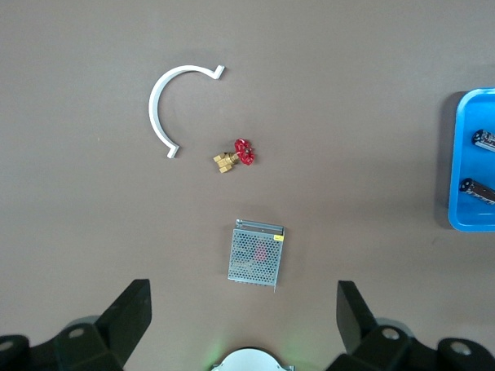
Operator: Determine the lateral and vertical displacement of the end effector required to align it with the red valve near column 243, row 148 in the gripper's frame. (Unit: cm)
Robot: It's 2.7 cm left and 8.0 cm up.
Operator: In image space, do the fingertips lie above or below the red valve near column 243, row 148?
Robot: The fingertips appear below the red valve near column 243, row 148 in the image.
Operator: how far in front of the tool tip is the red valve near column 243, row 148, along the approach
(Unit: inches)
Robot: Looks like 16.7 in.
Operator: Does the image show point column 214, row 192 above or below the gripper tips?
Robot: In the image, point column 214, row 192 is above the gripper tips.
